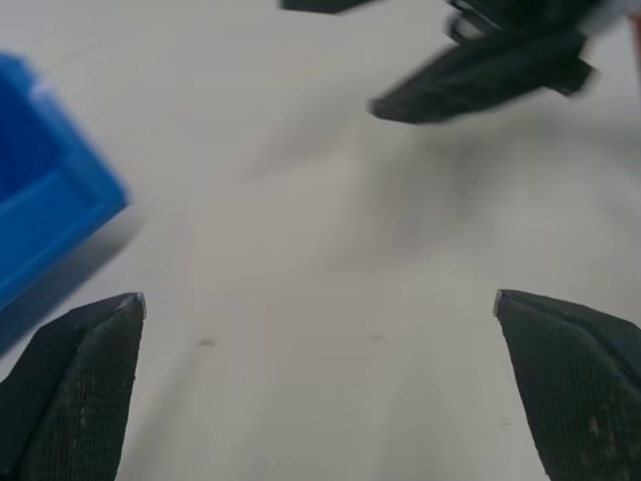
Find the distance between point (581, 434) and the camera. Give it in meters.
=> 0.08 meters
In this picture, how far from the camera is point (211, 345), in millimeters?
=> 190 millimeters
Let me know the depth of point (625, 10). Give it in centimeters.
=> 21 centimeters
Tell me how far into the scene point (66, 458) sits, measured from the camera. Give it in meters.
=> 0.06 meters
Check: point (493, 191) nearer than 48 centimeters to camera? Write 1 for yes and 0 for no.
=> 1
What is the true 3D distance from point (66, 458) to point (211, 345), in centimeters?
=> 13 centimeters
